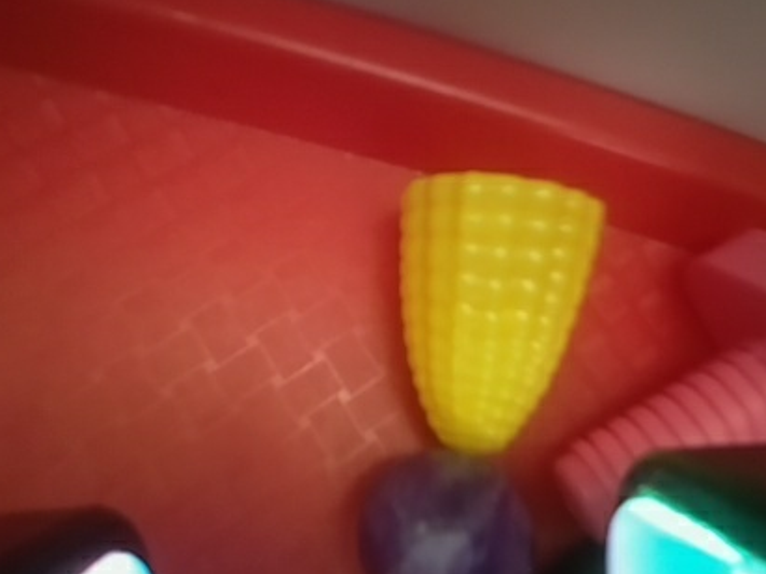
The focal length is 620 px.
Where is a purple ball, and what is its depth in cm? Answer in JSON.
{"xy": [444, 543], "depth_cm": 8.4}
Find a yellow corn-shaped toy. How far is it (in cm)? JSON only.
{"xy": [492, 299], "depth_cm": 9.1}
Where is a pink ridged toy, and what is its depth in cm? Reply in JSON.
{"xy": [759, 382], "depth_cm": 9.6}
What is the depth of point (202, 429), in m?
0.10
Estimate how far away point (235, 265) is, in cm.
10.7
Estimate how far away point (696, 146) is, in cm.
11.1
